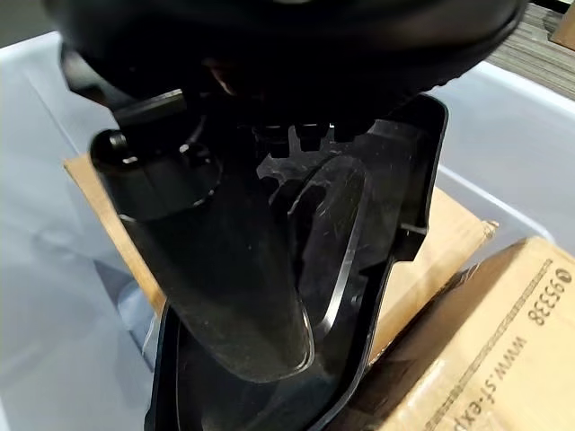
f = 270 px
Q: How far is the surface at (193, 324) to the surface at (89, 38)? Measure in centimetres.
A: That's roughly 6.7 cm.
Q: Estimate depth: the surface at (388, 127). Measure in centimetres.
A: 18.9 cm from the camera.
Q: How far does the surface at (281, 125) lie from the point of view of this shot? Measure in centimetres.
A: The camera is 6.3 cm from the surface at (281, 125).
